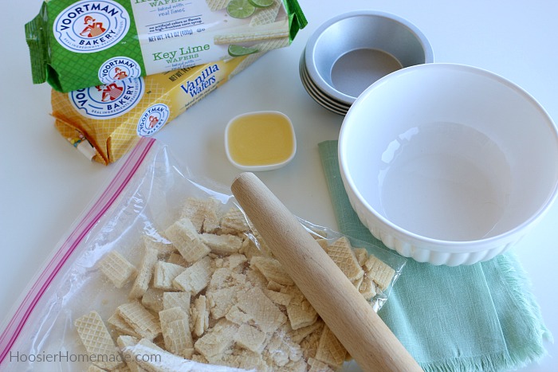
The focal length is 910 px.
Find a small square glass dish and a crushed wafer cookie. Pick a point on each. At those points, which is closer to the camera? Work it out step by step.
Small square glass dish: pixel (260, 141), depth ≈ 85.9 cm
Crushed wafer cookie: pixel (144, 273), depth ≈ 74.8 cm
Compare the depths: 74.8 < 85.9
Answer: crushed wafer cookie
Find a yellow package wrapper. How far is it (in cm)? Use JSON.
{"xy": [135, 107], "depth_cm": 84.2}
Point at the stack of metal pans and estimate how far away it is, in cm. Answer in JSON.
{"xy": [358, 55], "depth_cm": 91.5}
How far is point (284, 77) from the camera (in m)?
0.912
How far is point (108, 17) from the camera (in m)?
0.826
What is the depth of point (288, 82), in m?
0.908
